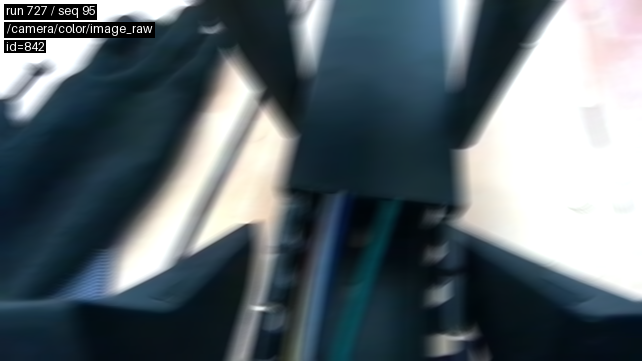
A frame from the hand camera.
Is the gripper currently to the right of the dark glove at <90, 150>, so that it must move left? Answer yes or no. yes
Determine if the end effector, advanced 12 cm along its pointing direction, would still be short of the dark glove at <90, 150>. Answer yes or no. no
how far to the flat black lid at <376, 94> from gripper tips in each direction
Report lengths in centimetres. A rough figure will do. right by 1; up by 5; forward by 1
